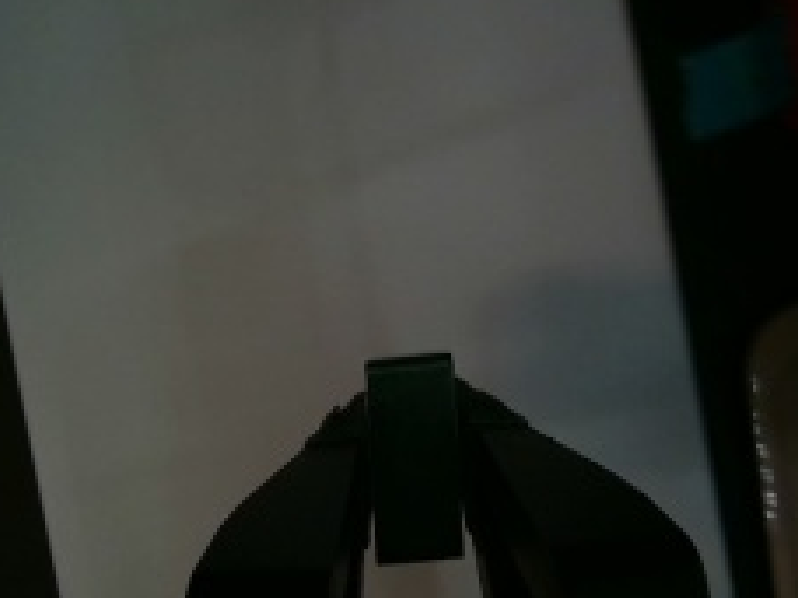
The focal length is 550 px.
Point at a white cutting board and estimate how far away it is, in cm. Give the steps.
Pixel: (232, 162)
Edges: (11, 336), (661, 215)
Size in pixels = √((661 - 11)² + (336 - 215)²) = 661 px
Real size ≈ 29.1 cm
Distance from the camera = focal length × real size / size in pixels = 550 × 29.1 / 661 = 24.2 cm
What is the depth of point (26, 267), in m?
0.25
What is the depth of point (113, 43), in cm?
24.3
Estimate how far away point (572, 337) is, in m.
0.22
